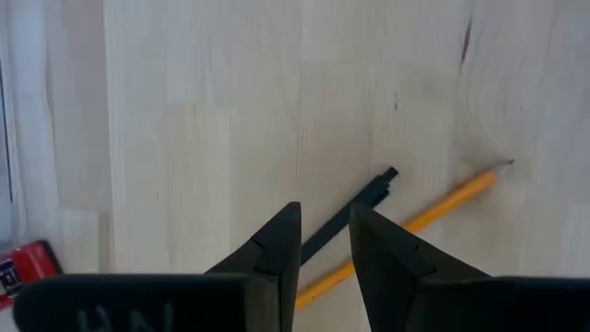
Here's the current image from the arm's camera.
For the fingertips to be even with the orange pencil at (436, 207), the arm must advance 6.7 centimeters.
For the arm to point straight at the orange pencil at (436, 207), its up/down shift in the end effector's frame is 3.0 centimeters down.
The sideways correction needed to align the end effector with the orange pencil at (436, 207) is 7.5 centimeters to the right.
